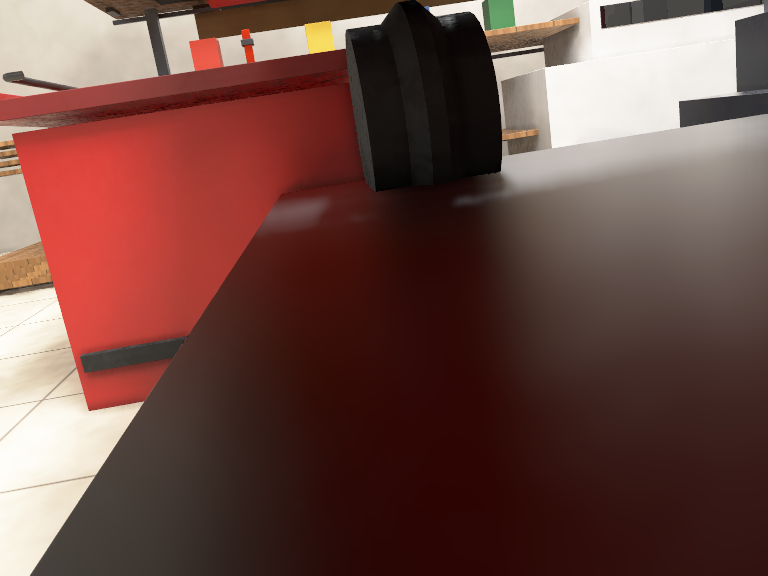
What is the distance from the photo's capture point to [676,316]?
1.285ft

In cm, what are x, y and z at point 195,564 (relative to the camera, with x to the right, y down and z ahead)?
(-6.4, 9.5, 22.6)

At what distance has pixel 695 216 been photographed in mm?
665

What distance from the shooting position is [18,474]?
5.077ft

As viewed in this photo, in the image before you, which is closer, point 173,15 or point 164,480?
point 164,480

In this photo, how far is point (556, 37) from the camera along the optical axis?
462.5cm

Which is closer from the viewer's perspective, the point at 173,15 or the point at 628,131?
the point at 628,131

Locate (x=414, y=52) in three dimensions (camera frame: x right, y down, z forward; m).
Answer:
(0.062, -0.475, 1.333)

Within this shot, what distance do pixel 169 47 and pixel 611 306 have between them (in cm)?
682.0

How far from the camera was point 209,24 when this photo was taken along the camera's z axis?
5046mm

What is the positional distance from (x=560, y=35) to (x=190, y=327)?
3.71m

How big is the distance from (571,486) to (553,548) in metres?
0.04

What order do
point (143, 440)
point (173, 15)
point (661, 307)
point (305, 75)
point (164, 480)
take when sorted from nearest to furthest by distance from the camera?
point (164, 480) < point (143, 440) < point (661, 307) < point (305, 75) < point (173, 15)

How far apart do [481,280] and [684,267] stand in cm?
15.3

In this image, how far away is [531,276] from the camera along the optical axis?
0.53 metres

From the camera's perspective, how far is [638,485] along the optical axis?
23.1cm

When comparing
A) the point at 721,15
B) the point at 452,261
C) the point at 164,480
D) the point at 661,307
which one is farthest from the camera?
the point at 721,15

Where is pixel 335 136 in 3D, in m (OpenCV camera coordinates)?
(-0.131, -0.408, 1.780)

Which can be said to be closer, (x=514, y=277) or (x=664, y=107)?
(x=514, y=277)

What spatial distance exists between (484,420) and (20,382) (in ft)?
7.75

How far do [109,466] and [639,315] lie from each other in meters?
0.31

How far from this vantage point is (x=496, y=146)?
4.628 feet

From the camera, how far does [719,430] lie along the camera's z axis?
0.26m
